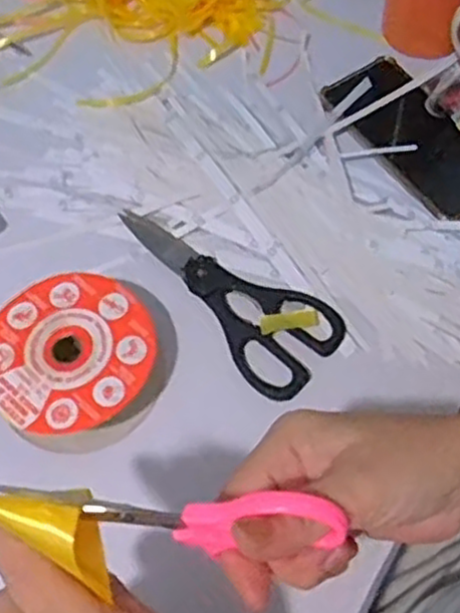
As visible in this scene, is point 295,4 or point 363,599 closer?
point 363,599

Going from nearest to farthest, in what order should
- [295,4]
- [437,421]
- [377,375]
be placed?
[437,421]
[377,375]
[295,4]

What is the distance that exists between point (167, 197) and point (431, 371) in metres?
0.237

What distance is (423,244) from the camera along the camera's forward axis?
0.545 meters

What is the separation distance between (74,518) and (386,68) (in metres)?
0.465

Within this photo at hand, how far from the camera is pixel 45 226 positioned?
0.589 m

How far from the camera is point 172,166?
1.919ft

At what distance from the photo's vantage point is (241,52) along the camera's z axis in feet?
2.150

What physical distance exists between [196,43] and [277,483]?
1.530 ft

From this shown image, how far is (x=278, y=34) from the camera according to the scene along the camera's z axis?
662 millimetres

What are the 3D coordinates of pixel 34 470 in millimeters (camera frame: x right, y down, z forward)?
(-125, 104, 506)

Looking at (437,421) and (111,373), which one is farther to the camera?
(111,373)

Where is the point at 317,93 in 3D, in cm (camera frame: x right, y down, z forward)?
(7.5, -18.2, 61.8)

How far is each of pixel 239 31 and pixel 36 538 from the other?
1.665 ft

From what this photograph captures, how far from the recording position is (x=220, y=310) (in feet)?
1.762

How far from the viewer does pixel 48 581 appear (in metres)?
0.302

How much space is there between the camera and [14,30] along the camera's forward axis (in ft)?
2.268

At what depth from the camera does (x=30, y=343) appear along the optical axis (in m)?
0.495

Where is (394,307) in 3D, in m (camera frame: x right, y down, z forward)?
(0.119, 0.000, 0.530)

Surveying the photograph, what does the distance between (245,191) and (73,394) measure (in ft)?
0.652

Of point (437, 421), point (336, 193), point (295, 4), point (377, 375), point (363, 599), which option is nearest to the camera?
point (437, 421)

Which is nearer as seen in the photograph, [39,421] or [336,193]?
[39,421]

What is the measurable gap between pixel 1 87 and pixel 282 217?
285 mm
